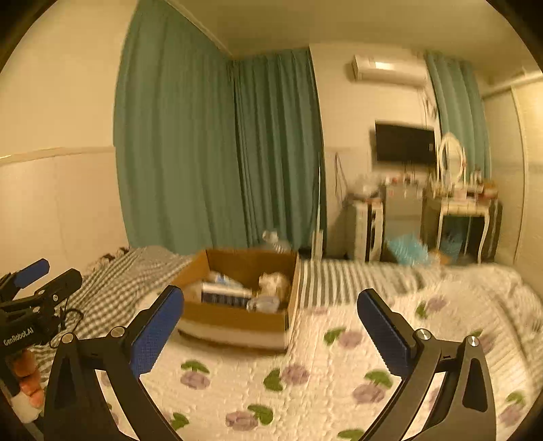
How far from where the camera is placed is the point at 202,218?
1546mm

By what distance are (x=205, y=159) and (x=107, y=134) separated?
96.2 centimetres

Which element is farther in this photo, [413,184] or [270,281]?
[413,184]

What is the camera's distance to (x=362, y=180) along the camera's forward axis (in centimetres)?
187.5

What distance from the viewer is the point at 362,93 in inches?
68.47

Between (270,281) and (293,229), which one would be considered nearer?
(270,281)

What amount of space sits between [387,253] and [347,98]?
1618mm

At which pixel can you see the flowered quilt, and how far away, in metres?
(305, 383), 0.250 metres

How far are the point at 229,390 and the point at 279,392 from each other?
7.9cm

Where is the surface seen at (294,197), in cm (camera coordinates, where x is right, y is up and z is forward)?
(26.1, 32.6, 224.0)

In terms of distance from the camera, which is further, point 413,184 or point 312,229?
point 312,229

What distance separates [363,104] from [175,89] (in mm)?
1798

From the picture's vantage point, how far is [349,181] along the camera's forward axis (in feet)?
6.656

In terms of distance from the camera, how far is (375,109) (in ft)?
5.729

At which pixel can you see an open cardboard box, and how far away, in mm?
[238,315], 283 mm

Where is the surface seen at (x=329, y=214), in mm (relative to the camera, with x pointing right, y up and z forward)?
(623, 141, 2173)

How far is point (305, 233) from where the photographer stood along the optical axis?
232.7 cm

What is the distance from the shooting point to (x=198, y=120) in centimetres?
143.4

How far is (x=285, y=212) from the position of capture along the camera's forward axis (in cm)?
232.8
